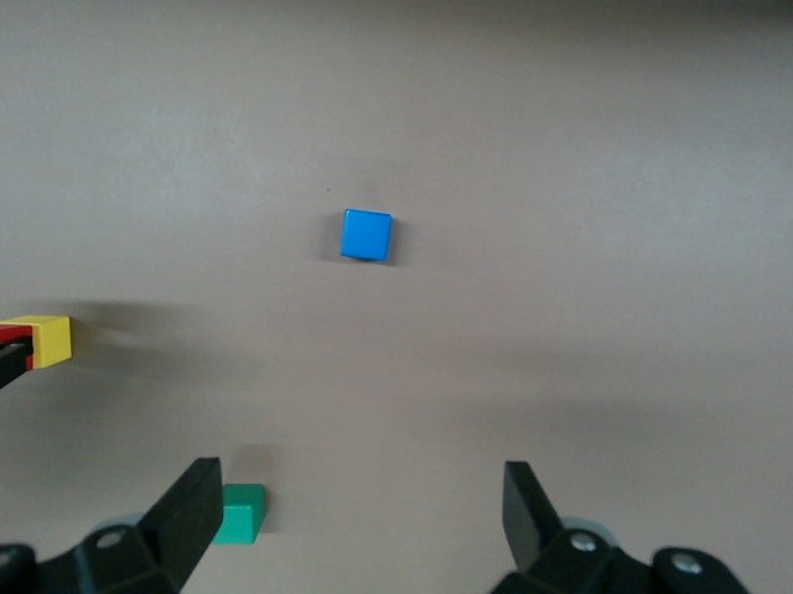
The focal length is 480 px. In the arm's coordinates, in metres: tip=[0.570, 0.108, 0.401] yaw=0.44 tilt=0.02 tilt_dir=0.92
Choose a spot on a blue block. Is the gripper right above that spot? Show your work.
Blue block: at (367, 229)
Spot straight below the gripper: (380, 312)
Offset right in the image ≈ -0.012 m
Offset up in the image ≈ 0.096 m
Image right, in the arm's axes = (cos(yaw), sin(yaw)) = (cos(0.44), sin(0.44)) = (0.905, 0.426)
Image up, in the arm's axes = (-sin(yaw), cos(yaw)) = (-0.426, 0.905)
Move = offset right × image right + offset up × image up = -0.012 × (0.905, 0.426) + 0.096 × (-0.426, 0.905) = (-0.052, 0.082) m
New position = tip + move = (0.570, 0.108) + (-0.052, 0.082) = (0.518, 0.190) m
Length of the move = √((-0.052)² + 0.082²) = 0.097 m
Lined up (within 0.02 m)? 0.097 ≥ 0.02, so no
